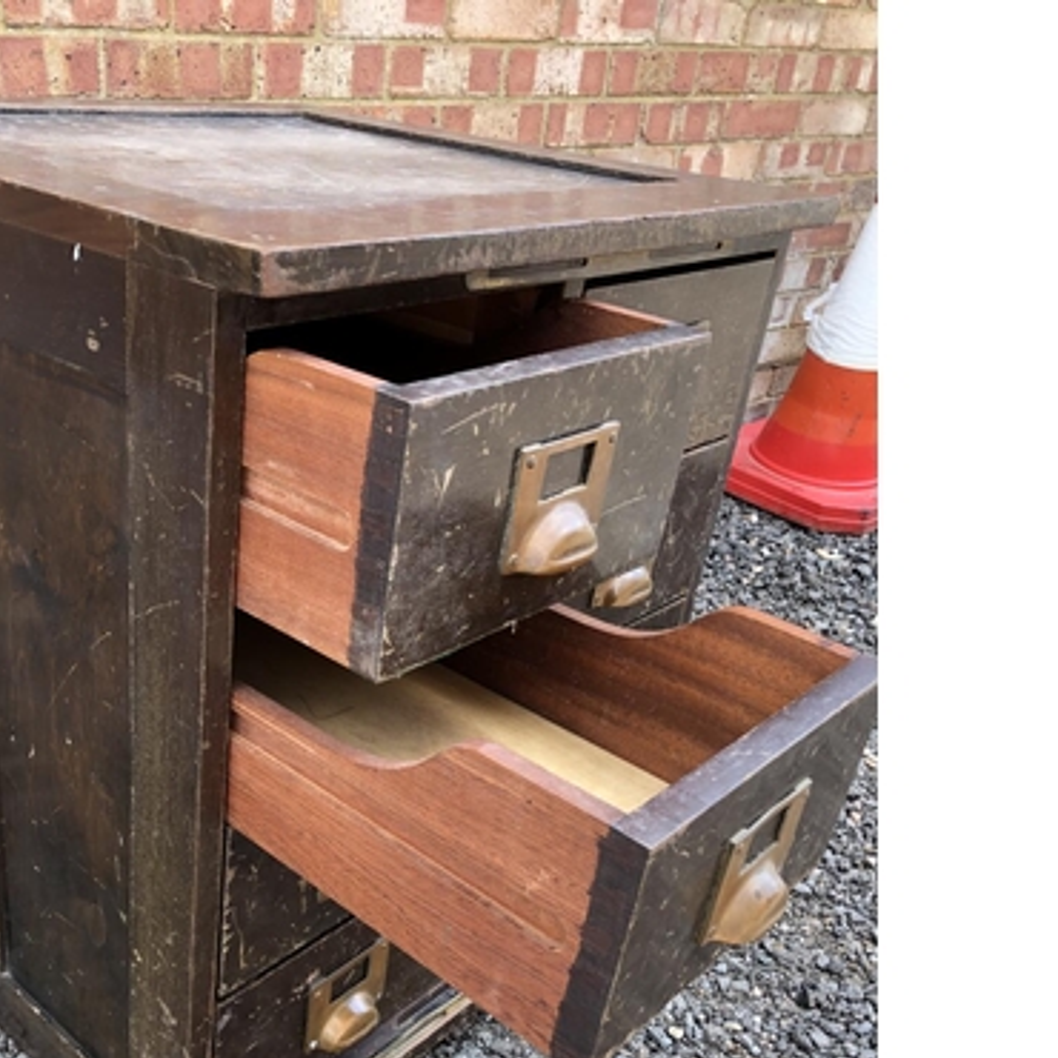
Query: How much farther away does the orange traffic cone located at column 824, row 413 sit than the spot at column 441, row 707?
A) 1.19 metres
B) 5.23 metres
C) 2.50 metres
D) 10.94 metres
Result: A)
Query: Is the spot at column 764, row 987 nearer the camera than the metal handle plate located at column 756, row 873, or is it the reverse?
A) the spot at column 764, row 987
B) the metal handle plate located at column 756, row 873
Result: B)
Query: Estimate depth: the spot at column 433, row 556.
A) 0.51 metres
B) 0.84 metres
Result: B)
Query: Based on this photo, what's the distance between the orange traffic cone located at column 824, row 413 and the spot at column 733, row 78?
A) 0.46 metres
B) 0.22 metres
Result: A)
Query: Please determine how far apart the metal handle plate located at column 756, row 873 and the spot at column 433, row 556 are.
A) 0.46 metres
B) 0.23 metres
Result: B)
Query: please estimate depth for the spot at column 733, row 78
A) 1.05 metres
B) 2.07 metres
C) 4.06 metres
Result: B)
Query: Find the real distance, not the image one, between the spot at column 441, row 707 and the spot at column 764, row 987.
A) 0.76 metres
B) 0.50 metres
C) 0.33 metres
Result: B)
